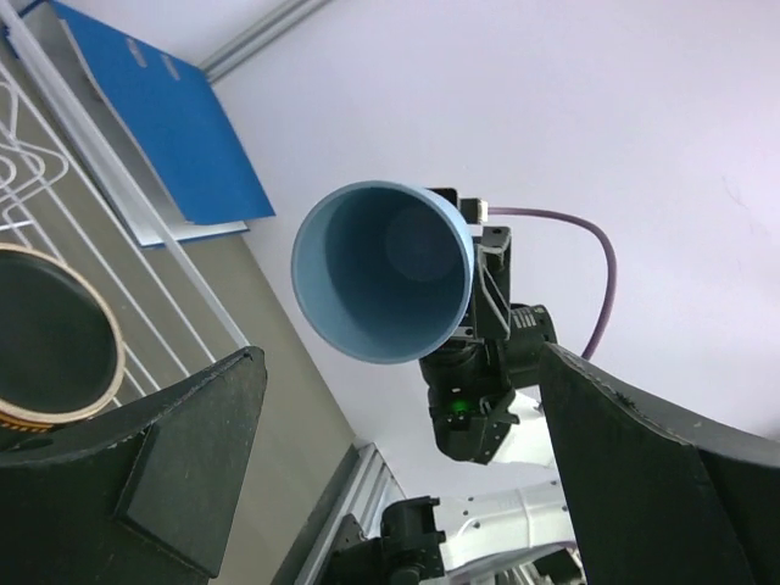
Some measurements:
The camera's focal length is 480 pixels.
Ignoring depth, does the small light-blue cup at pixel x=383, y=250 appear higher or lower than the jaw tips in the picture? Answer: Higher.
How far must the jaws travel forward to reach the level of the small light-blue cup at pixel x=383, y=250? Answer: Around 4.2 in.
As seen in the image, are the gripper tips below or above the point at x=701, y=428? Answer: Above.
